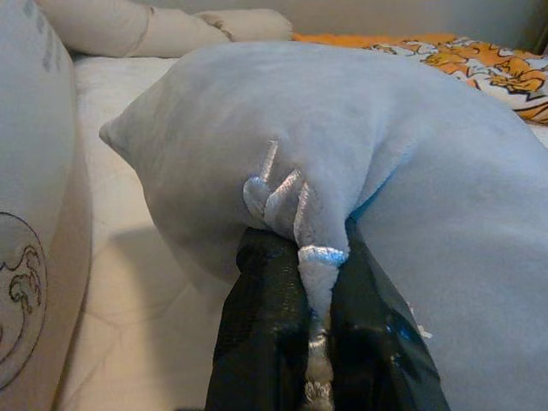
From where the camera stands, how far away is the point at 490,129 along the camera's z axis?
0.128m

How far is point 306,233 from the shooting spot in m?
0.069

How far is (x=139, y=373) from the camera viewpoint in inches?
9.72

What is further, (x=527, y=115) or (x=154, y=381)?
(x=527, y=115)

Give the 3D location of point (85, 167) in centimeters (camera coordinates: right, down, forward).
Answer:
(-24.3, -4.9, 43.7)

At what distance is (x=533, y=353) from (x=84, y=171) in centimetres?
45.3

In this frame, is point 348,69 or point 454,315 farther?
point 348,69

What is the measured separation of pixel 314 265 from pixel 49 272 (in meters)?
0.248

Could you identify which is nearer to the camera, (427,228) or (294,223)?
(294,223)

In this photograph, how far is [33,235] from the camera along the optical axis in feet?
0.801

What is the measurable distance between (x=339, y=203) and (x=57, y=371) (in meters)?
0.223

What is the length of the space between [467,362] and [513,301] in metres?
0.020

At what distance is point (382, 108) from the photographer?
0.116 meters

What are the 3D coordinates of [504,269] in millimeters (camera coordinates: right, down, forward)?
(58, 16, 91)

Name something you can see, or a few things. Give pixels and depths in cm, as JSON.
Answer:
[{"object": "grey pillow", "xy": [360, 145], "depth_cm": 9.7}]

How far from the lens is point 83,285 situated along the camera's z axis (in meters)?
0.281

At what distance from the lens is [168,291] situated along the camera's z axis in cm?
31.0

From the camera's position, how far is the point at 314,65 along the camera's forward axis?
0.479ft
